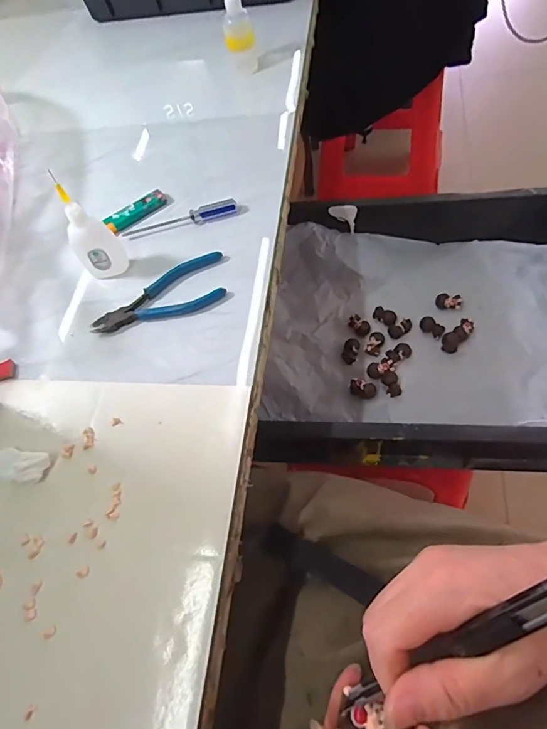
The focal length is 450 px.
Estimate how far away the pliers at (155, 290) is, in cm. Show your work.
Opposite edges: (97, 333), (219, 251)
True size across the line of sight ≈ 14.3 cm
Size in pixels = √((219 − 97)² + (333 − 251)²) = 147 px
Depth = focal length × true size / size in pixels = 450 × 14.3 / 147 = 43.8 cm
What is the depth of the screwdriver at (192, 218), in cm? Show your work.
Opposite edges: (122, 237), (237, 203)
True size across the line of sight ≈ 13.0 cm
Size in pixels = √((237 − 122)² + (237 − 203)²) = 120 px
Depth = focal length × true size / size in pixels = 450 × 13.0 / 120 = 48.8 cm
